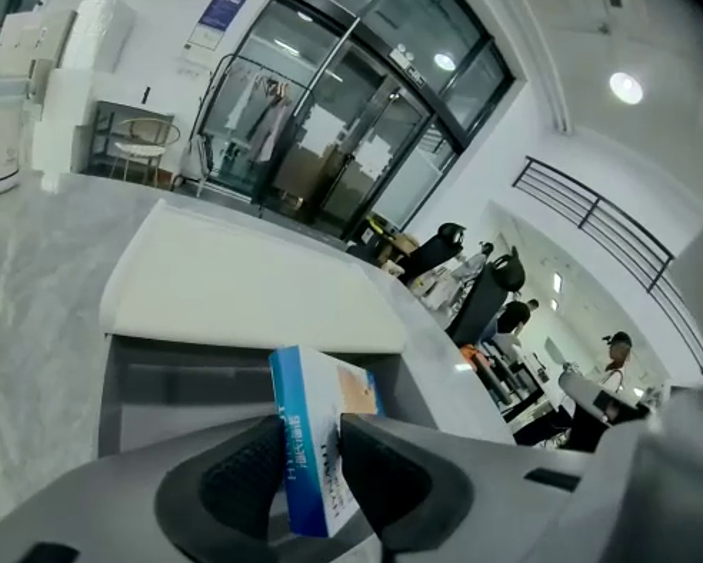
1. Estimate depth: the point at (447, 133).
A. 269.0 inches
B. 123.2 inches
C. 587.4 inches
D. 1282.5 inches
B
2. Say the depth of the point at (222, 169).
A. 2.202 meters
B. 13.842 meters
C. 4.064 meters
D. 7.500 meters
A
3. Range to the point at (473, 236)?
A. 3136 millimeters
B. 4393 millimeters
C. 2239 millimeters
B
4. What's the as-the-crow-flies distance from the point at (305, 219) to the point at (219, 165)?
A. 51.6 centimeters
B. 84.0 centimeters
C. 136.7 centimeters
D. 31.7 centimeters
C
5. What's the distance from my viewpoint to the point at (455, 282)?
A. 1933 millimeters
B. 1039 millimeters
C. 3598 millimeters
C
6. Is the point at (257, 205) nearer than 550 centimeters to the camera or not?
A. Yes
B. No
A
